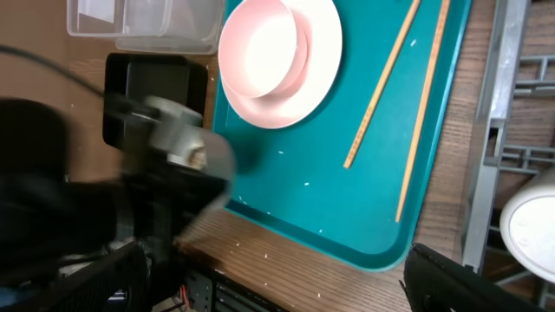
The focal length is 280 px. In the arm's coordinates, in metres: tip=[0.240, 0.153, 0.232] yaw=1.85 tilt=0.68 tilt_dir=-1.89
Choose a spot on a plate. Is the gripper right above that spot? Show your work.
Plate: pixel (270, 112)
Where the gripper would land: (402, 176)
Gap right in the picture ≈ -0.164 m
Gap up in the picture ≈ 0.072 m
Picture right, in the arm's axes = (cos(yaw), sin(yaw)) = (cos(1.85), sin(1.85)) = (-0.276, 0.961)
Picture up, in the arm's axes = (-sin(yaw), cos(yaw)) = (-0.961, -0.276)
Move = gap right × picture right + gap up × picture up = -0.164 × (-0.276, 0.961) + 0.072 × (-0.961, -0.276) = (-0.024, -0.177) m
Target = tip + move = (0.240, 0.153) + (-0.024, -0.177) = (0.216, -0.024) m
Length of the move = √((-0.024)² + (-0.177)²) = 0.179 m
Lined up (within 0.02 m)? 0.179 ≥ 0.02, so no
